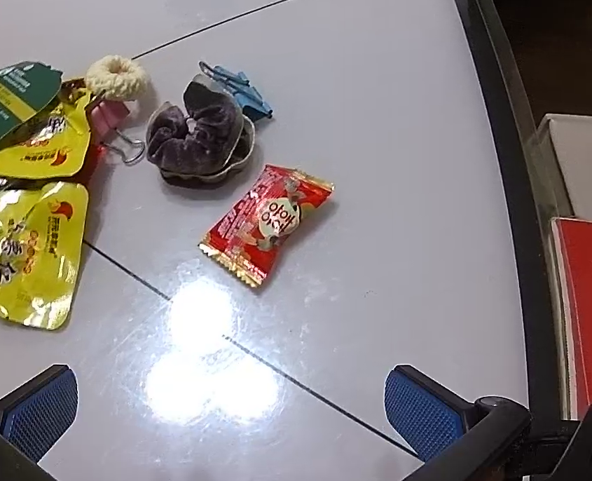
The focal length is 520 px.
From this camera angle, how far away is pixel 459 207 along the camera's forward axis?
29.5 centimetres

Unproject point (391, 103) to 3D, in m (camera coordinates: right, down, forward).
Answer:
(0.064, -0.089, 0.331)

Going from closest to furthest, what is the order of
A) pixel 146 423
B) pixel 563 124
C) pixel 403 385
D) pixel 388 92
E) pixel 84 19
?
1. pixel 403 385
2. pixel 146 423
3. pixel 388 92
4. pixel 84 19
5. pixel 563 124

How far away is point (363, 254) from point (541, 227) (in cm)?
11.3

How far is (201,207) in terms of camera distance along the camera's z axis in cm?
29.5

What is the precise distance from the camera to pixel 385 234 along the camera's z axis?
28.7cm

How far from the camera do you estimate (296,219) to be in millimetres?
275

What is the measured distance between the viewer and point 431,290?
0.272 meters

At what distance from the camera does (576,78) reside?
1.353 metres

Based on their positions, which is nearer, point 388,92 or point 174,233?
point 174,233

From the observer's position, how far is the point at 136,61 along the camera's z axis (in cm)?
35.2

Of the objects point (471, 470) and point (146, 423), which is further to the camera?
point (146, 423)

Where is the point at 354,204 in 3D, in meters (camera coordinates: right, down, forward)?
(0.034, -0.020, 0.296)

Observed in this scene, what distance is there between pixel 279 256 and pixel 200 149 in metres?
0.072

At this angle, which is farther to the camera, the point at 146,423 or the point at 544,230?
the point at 544,230

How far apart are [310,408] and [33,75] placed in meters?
0.272

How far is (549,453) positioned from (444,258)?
203 millimetres

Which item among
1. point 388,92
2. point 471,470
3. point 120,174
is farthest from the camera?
point 388,92

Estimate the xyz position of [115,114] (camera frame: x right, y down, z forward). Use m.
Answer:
(-0.114, -0.081, 0.314)

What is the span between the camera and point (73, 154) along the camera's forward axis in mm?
276

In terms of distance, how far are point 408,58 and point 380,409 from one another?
0.239 metres

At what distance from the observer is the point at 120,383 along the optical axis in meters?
0.248

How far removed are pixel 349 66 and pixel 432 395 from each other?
11.08 inches
